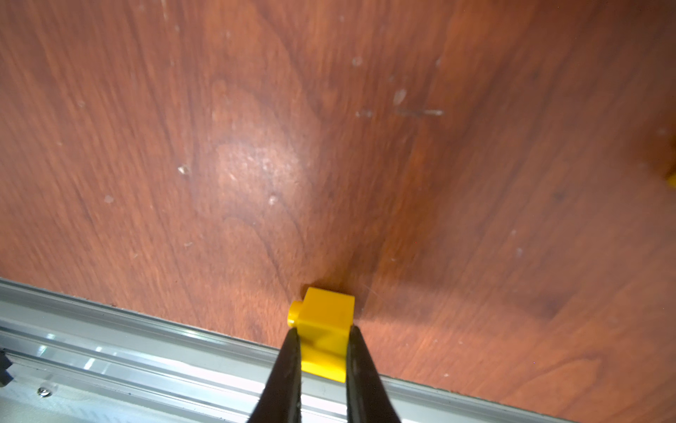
Estimate the real-world distance between the table at column 256, row 127 and the yellow brick at column 323, row 322. Answer in cm.
=> approx. 6.6 centimeters
Which is farther from the spot the photo was taken from, the yellow brick at column 323, row 322 or the spot at column 457, row 409?
=> the spot at column 457, row 409
is the metal rail at column 110, row 348 more distant from the lens than the table at column 256, row 127
(yes/no)
=> yes
depth of the spot at column 264, row 20
Answer in cm.
=> approx. 5.9 centimeters
Where along the depth axis is the spot at column 338, row 152, counting from the camera? Answer in cm.
=> approx. 7.1 centimeters
Is the spot at column 199, row 323 located more distant from the camera compared to the spot at column 275, row 149? (yes/no)
=> yes
